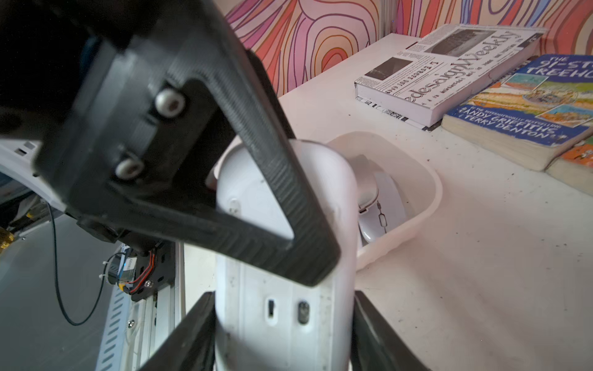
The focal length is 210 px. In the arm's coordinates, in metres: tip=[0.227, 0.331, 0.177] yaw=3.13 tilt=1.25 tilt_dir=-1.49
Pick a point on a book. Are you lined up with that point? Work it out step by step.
Book: pixel (528, 117)
Going straight down, the gripper lands at: (287, 303)
Offset right in the picture: about 0.291 m
Offset up in the picture: about 0.219 m
Picture right, in the arm's axes = (cos(yaw), sin(yaw)) = (cos(3.13), sin(3.13)) = (-1.000, 0.012)
Picture up, in the arm's axes = (-sin(yaw), cos(yaw)) = (-0.012, -1.000)
Move = offset right * picture right + offset up * picture up = 0.291 * (-1.000, 0.012) + 0.219 * (-0.012, -1.000) = (-0.294, -0.216) m
New position = tip + move = (0.227, 0.331) + (-0.294, -0.216) = (-0.067, 0.115) m
Distance to move = sqrt((-0.294)^2 + (-0.216)^2) = 0.365 m
Lined up (within 0.02 m)? 0.365 >= 0.02, so no
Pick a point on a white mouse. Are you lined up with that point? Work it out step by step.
White mouse: pixel (384, 215)
Going straight down, the gripper lands at: (287, 303)
Offset right in the picture: about 0.086 m
Offset up in the picture: about 0.126 m
Picture right, in the arm's axes = (cos(yaw), sin(yaw)) = (cos(3.13), sin(3.13)) = (-1.000, 0.012)
Picture up, in the arm's axes = (-sin(yaw), cos(yaw)) = (-0.012, -1.000)
Move = offset right * picture right + offset up * picture up = 0.086 * (-1.000, 0.012) + 0.126 * (-0.012, -1.000) = (-0.088, -0.125) m
New position = tip + move = (0.227, 0.331) + (-0.088, -0.125) = (0.139, 0.206) m
Distance to move = sqrt((-0.088)^2 + (-0.125)^2) = 0.153 m
Lined up (within 0.02 m)? 0.153 >= 0.02, so no
